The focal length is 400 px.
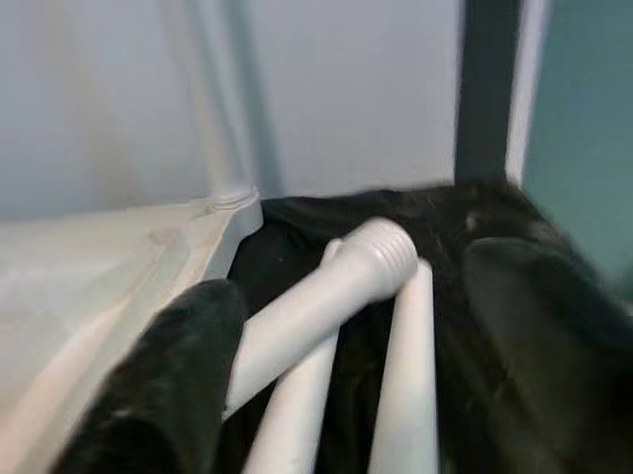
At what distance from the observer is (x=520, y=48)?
0.45 meters

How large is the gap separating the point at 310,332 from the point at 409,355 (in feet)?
0.18

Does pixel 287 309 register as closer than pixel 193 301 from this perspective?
No

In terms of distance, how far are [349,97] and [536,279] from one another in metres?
0.50

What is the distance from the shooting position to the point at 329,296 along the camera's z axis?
236mm

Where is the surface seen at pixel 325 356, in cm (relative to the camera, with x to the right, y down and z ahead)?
(0.4, 7.2, 22.9)

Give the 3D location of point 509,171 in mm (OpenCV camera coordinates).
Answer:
(246, -77, 516)

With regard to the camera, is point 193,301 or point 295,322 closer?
point 193,301

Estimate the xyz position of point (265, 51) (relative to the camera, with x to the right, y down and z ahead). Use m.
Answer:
(-0.067, -0.228, 0.510)

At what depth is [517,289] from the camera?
0.08m

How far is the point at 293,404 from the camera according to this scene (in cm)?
19.8

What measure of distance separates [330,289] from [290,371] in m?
0.05

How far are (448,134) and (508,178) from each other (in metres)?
0.10

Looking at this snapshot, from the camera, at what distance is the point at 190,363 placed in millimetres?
68

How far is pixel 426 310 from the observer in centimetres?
24.8

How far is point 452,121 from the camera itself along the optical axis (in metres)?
0.55

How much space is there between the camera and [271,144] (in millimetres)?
564

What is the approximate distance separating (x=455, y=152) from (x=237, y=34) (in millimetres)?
318

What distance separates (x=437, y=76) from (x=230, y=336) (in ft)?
1.72

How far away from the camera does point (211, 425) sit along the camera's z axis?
0.07m

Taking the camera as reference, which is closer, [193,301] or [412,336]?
[193,301]
